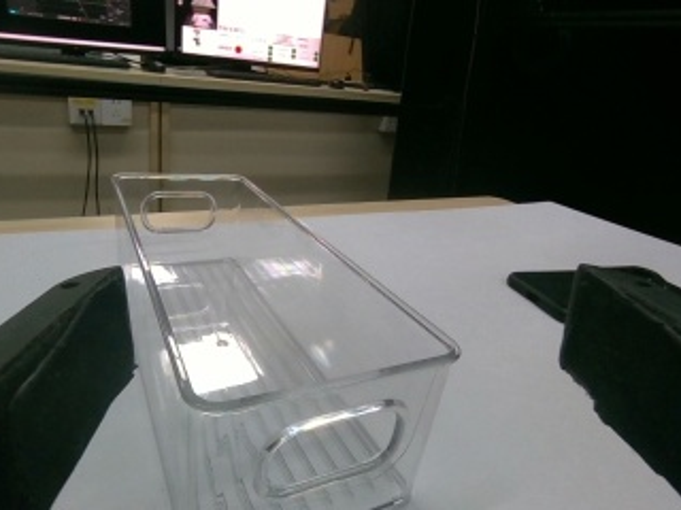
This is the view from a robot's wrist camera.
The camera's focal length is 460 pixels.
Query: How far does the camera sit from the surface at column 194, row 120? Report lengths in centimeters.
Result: 151 cm
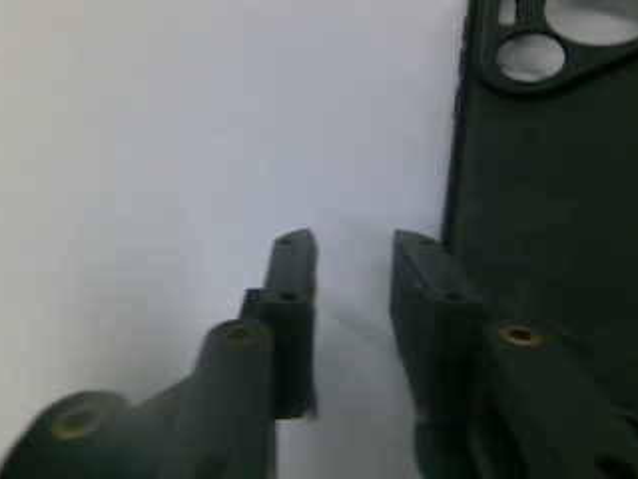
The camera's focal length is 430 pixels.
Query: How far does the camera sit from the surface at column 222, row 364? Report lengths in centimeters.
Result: 6 cm
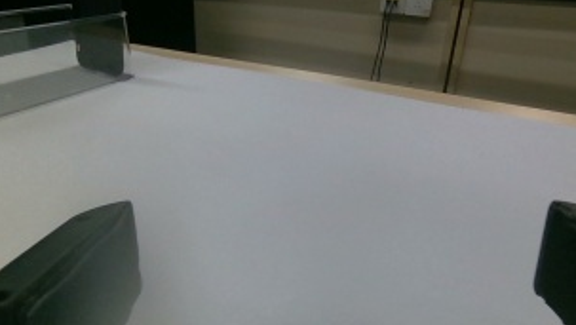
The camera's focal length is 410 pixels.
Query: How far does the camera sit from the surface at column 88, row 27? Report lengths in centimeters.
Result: 44 cm
